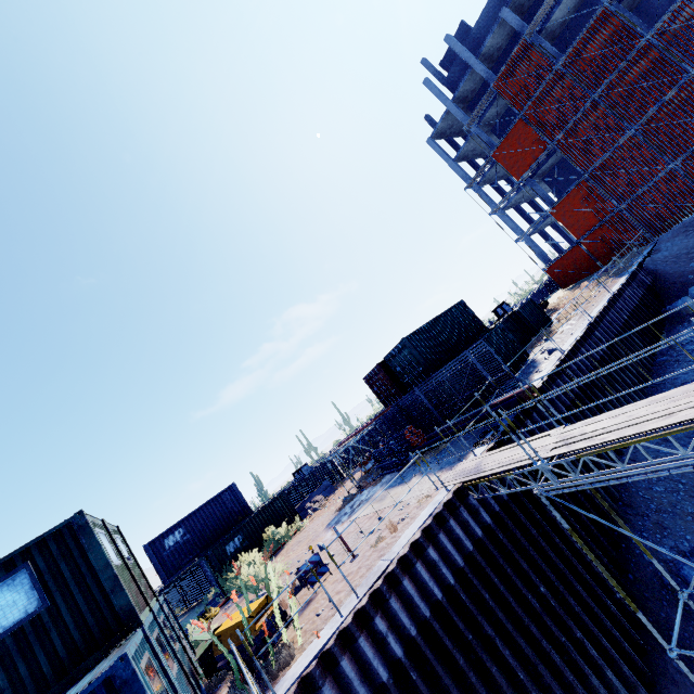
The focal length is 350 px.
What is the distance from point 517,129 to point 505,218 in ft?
28.0

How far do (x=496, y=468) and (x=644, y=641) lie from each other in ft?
21.8

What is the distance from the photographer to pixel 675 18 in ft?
76.1

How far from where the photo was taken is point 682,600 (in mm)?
8000

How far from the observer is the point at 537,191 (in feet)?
114

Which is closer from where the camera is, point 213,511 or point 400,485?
point 400,485

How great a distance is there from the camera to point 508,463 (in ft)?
28.7

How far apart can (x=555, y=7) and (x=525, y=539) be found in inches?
1582

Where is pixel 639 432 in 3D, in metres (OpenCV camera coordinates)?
(5.10, 1.49, 6.05)

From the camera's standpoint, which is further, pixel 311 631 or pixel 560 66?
pixel 560 66

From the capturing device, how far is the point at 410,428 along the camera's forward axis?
1817 centimetres

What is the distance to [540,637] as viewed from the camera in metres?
8.60

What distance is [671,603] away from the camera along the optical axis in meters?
9.80

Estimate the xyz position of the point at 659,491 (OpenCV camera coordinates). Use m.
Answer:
(10.47, 4.84, 11.61)

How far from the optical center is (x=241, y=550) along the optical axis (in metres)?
21.9

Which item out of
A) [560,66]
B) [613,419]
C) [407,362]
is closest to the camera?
[613,419]

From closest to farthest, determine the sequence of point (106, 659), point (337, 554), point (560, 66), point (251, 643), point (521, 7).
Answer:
point (106, 659), point (251, 643), point (337, 554), point (560, 66), point (521, 7)

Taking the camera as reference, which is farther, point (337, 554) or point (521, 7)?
point (521, 7)

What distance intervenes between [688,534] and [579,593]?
13.6 ft

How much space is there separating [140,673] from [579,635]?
10.2 meters

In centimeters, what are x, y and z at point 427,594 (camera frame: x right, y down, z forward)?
(191, 586, 821)

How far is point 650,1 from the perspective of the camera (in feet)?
90.0

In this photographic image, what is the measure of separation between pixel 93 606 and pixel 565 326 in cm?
2344
